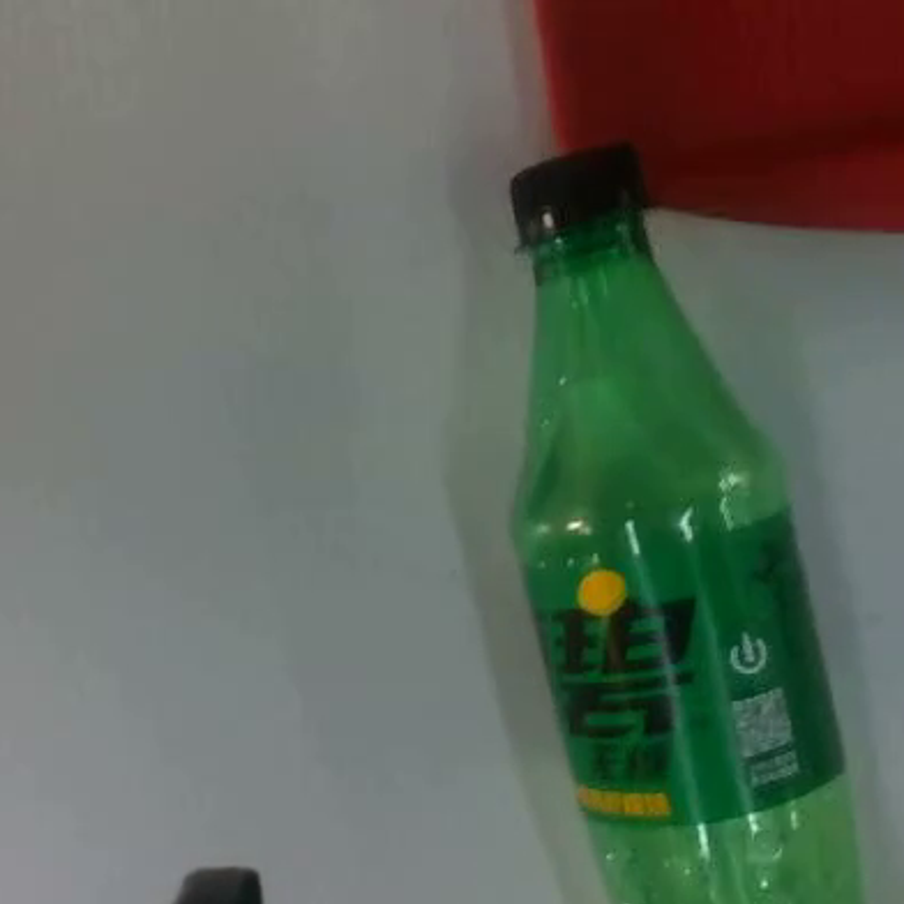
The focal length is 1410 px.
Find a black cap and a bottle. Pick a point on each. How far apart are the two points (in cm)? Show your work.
Black cap: at (573, 190), depth ~ 30.8 cm
Bottle: at (653, 540), depth ~ 29.9 cm
Difference across the image ~ 7.8 cm
Depth difference = 30.8 - 29.9 = 0.9 cm
Distance = sqrt(difference across the image**2 + depth difference**2) = sqrt(7.8**2 + 0.9**2) = 7.9 cm
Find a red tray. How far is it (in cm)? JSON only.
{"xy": [808, 114], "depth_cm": 34.3}
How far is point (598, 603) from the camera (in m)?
0.304
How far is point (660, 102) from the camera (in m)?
0.344
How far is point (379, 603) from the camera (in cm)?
35.7
